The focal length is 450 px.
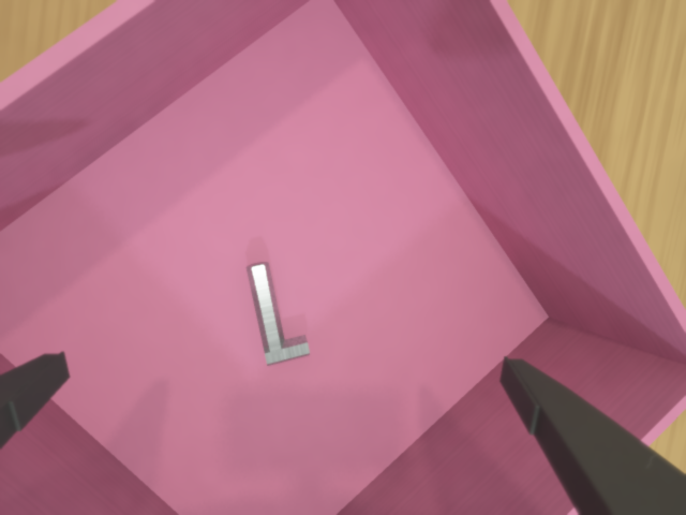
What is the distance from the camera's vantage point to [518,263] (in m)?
0.219

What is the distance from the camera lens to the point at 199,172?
184 millimetres

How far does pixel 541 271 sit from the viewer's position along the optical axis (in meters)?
0.205

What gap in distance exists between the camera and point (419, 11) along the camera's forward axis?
0.486 ft

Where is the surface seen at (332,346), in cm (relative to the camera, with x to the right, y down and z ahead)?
(-0.5, 4.1, 20.6)

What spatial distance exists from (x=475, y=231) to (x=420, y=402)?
8.9cm

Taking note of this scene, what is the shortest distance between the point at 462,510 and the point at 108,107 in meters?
0.190

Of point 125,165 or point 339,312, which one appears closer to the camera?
point 125,165

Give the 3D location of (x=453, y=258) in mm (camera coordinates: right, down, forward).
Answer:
(54, 0, 216)

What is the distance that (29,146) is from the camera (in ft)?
0.402

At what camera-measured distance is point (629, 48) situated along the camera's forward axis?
231 mm

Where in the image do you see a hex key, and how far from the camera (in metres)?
(271,318), 0.189 metres

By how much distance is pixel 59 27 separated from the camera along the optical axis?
0.556 ft

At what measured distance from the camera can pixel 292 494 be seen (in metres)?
0.209

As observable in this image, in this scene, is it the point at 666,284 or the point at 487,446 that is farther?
the point at 487,446

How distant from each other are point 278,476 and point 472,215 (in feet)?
0.505

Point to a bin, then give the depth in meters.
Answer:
(366, 237), 0.204 meters

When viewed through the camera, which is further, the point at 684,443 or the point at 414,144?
the point at 684,443

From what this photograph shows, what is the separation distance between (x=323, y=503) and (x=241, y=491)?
0.040 metres
